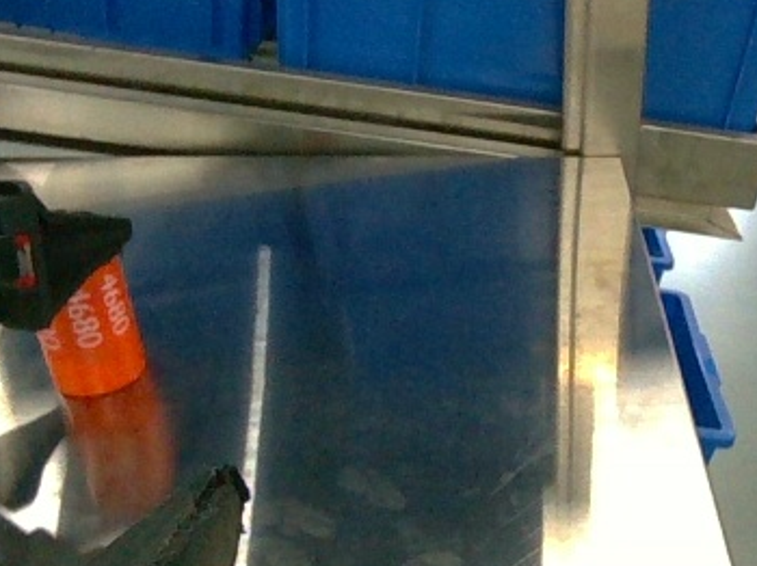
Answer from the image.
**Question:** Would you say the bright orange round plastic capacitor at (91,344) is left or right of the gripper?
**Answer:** That's left.

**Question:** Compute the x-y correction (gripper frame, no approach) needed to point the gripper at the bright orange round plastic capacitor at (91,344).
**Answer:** Go 223 mm left and 167 mm down.

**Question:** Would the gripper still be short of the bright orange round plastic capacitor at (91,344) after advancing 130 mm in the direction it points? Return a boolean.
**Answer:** True

